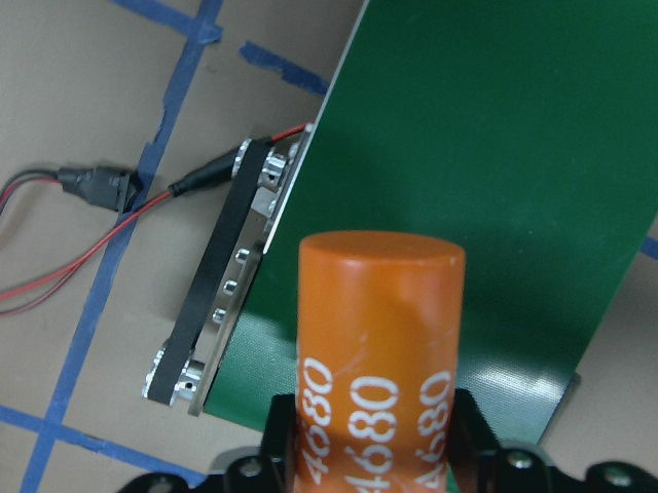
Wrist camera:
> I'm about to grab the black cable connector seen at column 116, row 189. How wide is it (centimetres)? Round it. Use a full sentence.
For the black cable connector seen at column 116, row 189, the width is 2 centimetres.
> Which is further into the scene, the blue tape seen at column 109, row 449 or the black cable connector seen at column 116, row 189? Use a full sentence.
Between the blue tape seen at column 109, row 449 and the black cable connector seen at column 116, row 189, the more distant from the lens is the blue tape.
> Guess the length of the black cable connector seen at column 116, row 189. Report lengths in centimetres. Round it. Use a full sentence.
In real life, the black cable connector seen at column 116, row 189 is about 4 centimetres long.
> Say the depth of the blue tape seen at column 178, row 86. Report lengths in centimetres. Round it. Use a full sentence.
The blue tape seen at column 178, row 86 has a depth from the camera of 25 centimetres.
